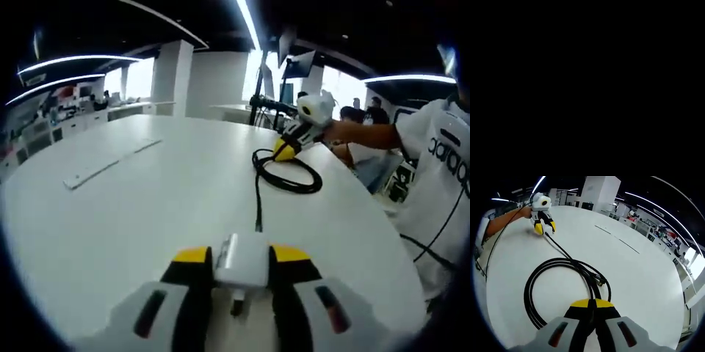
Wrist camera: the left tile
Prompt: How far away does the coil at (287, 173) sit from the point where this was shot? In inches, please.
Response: About 12.1 inches.

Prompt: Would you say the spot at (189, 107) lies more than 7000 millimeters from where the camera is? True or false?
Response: False.

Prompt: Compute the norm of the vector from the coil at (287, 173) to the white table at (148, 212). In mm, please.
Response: About 261 millimeters.

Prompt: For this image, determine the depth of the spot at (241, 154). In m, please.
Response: About 0.366 meters.

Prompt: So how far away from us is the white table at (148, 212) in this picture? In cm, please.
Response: About 16.0 centimeters.

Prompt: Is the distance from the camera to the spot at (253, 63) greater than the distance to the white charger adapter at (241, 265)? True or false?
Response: True.

